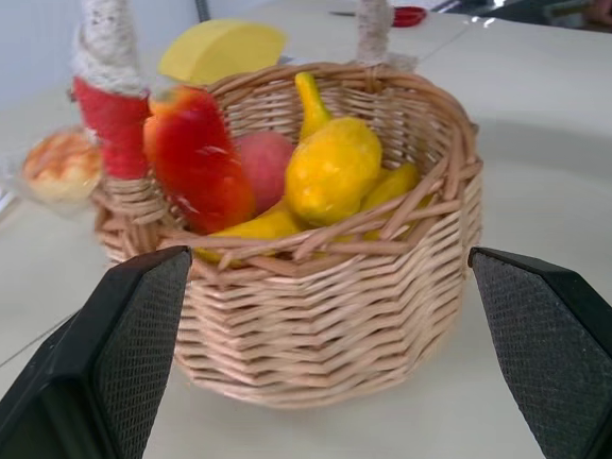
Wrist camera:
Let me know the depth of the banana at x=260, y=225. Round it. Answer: It's roughly 8 inches from the lens.
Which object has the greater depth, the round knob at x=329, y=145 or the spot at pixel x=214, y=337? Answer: I'd need a view that shows the round knob, and this one doesn't.
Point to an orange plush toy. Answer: I can't tell, because I don't see any orange plush toy.
